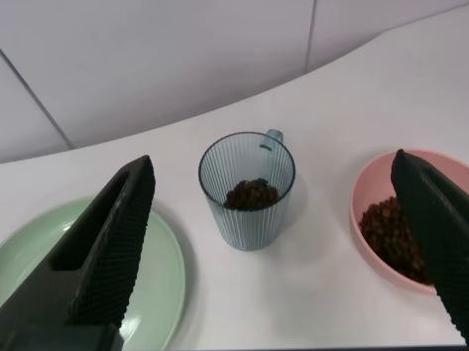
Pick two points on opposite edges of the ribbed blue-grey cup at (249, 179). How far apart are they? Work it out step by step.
Physical span ≈ 11.9 cm
Edge pixels: (231, 134), (274, 239)
Apparent span = √((274 - 231)² + (239 - 134)²) = 113 px
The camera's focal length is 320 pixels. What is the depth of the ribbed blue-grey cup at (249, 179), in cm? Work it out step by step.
Distance = focal length × physical span / apparent span = 320 × 11.9 / 113 = 33.7 cm
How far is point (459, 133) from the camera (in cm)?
43.0
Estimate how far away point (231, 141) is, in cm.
31.0
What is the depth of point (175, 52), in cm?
43.5
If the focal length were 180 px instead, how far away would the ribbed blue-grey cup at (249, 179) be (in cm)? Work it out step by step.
Distance = focal length × physical span / apparent span = 180 × 11.9 / 113 = 19.0 cm
